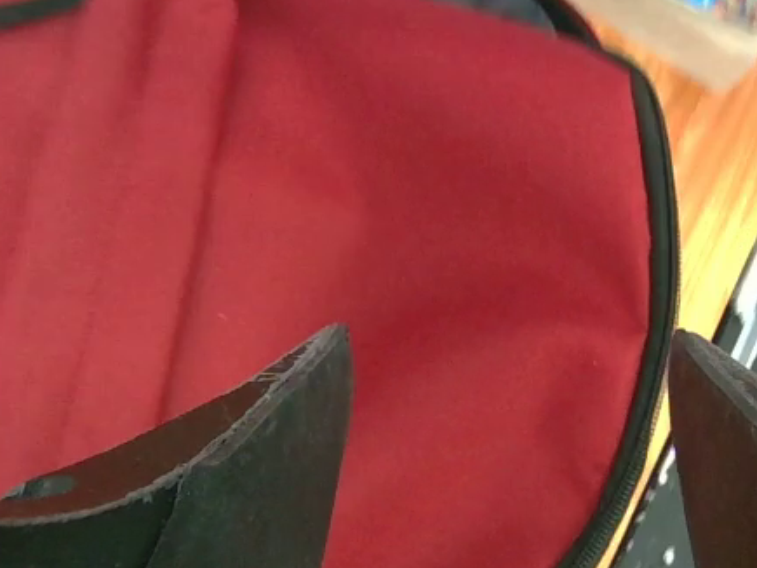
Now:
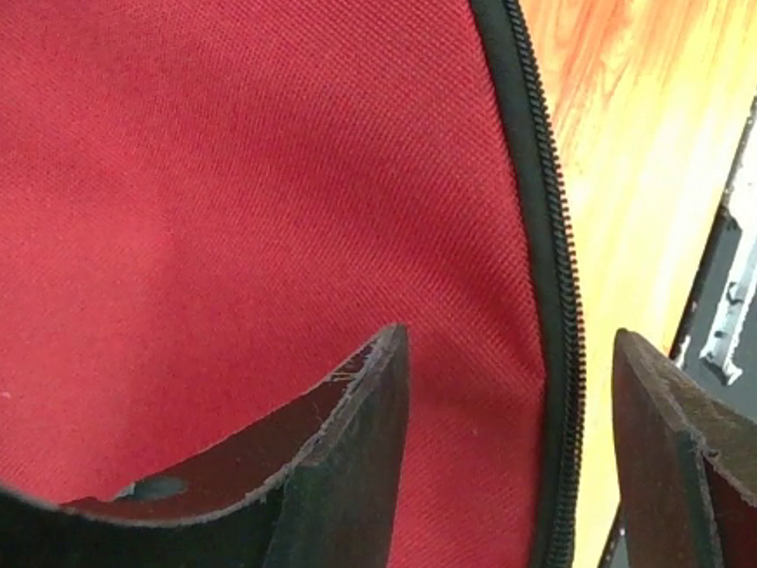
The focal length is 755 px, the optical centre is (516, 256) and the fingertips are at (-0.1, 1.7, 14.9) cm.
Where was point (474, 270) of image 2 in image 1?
[608, 258]
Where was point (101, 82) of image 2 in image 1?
[342, 115]
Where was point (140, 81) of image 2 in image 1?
[375, 116]
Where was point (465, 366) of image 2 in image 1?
[591, 325]
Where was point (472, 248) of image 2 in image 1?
[608, 243]
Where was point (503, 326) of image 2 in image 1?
[625, 299]
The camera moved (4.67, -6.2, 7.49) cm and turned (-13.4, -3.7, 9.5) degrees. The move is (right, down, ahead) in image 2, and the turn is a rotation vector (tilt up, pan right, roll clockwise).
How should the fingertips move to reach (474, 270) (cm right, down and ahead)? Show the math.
Match in image 1: (608, 258)
Lens distortion: small
Corrected for the turn = (608, 258) rotated by (13.4, 3.7, -9.5) degrees = (645, 58)
Parallax in y = 58 - 270 = -212 px
Pixels from centre = 58 - 256 = -198 px
Depth = (focal length * move down - pixels from centre * move ahead) / parallax = (755 * (-6.2) - (-198) * 7.49) / (-212) = (-4681 - (-1483.02)) / (-212) = -3197.98 / (-212) = 15.1 cm
Right of the camera = (x - centre x) * depth / focal length = (474 - 516) * 15.1 / 755 = -0.8 cm
Down from the camera = (y - centre y) * depth / focal length = (270 - 256) * 15.1 / 755 = 0.3 cm
From the fingertips = (right, down, depth) - fingertips = (-0.8, 0.3, 15.1) - (-0.1, 1.7, 14.9) = (-0.7, -1.4, 0.2) cm
Would the fingertips close on that exact spot? maybe
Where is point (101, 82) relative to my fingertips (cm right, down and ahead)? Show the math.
Match in image 1: (342, 115)
Lens distortion: small
Corrected for the turn = (342, 115) rotated by (13.4, 3.7, -9.5) degrees = (345, -46)
Parallax in x = 345 - 101 = 244 px
Pixels from centre = 345 - 516 = -171 px
Depth = (focal length * move right - pixels from centre * move ahead) / parallax = (755 * 4.67 - (-171) * 7.49) / 244 = (3525.85 - (-1280.79)) / 244 = 4806.64 / 244 = 19.7 cm
Right of the camera = (x - centre x) * depth / focal length = (101 - 516) * 19.7 / 755 = -10.8 cm
Down from the camera = (y - centre y) * depth / focal length = (82 - 256) * 19.7 / 755 = -4.5 cm
From the fingertips = (right, down, depth) - fingertips = (-10.8, -4.5, 19.7) - (-0.1, 1.7, 14.9) = (-10.7, -6.2, 4.8) cm
Would the fingertips close on that exact spot? no
